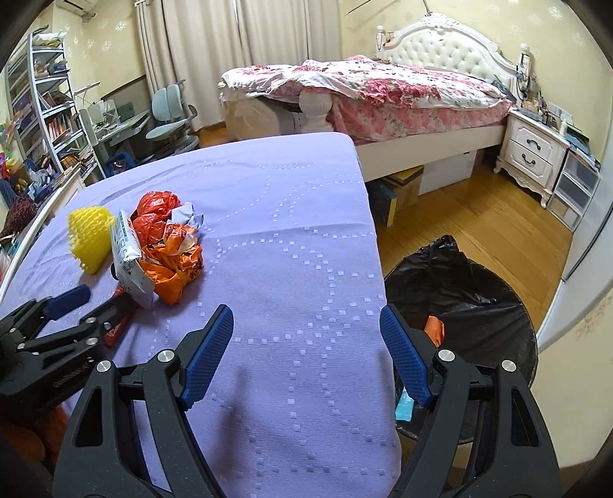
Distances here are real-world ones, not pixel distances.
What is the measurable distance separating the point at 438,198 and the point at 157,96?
8.728 ft

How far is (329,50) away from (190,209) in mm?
3379

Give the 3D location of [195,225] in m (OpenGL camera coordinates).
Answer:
(-0.104, 0.022, -0.205)

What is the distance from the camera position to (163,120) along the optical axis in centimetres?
187.6

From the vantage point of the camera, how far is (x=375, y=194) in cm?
102.8

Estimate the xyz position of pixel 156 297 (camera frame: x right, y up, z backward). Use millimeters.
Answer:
(-125, -40, -166)

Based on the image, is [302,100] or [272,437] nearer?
[272,437]

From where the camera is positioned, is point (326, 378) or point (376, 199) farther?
point (376, 199)

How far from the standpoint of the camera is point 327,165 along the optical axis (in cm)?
27.6

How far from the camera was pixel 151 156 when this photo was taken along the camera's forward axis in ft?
6.853

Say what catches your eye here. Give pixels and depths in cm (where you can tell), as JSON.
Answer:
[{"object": "black-lined trash bin", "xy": [479, 303], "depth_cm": 29.3}, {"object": "white nightstand", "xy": [533, 153]}, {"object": "orange scrap", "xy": [435, 330], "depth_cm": 31.3}, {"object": "bed", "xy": [383, 91], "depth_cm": 61.8}]

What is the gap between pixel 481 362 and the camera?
24.7 centimetres

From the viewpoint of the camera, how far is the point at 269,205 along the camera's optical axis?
0.764ft

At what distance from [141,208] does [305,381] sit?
0.726ft

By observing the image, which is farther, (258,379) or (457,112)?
(457,112)

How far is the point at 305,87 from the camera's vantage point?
1.686 feet

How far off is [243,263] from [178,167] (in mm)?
292

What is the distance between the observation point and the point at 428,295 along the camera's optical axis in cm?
33.4
